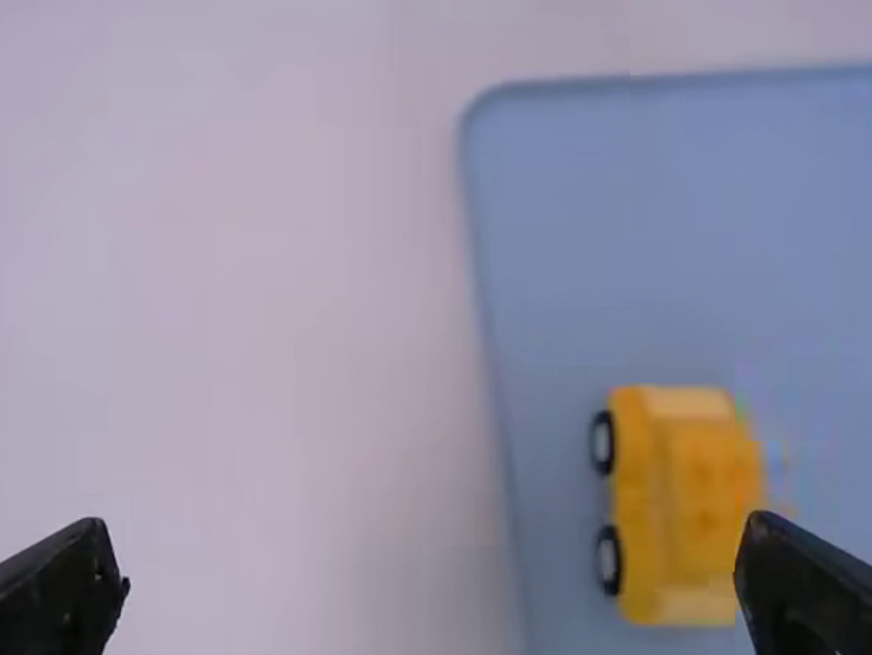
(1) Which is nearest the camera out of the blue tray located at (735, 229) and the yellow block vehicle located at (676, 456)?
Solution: Looks like the yellow block vehicle.
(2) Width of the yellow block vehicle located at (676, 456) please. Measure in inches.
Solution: Roughly 2.3 in.
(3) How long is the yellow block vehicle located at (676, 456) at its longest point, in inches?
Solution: It measures roughly 3.6 in.
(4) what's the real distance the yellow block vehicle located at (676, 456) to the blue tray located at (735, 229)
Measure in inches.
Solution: My estimate is 5.9 in.
